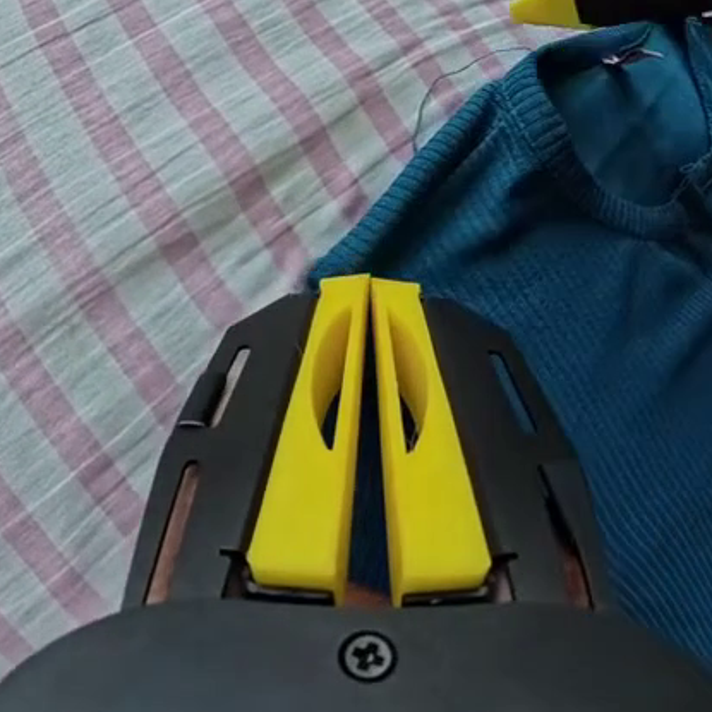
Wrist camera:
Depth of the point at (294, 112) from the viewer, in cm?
20.5 centimeters.
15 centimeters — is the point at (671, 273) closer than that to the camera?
Nope.
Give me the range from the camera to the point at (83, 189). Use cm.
17.1 centimeters.
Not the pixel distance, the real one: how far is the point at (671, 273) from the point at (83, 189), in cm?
33.0 centimeters.
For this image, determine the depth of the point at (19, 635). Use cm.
15.0 centimeters.
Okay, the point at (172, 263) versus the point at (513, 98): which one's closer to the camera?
The point at (172, 263).
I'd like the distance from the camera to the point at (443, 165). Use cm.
21.5 centimeters.
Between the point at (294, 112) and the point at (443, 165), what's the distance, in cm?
7.5 centimeters.
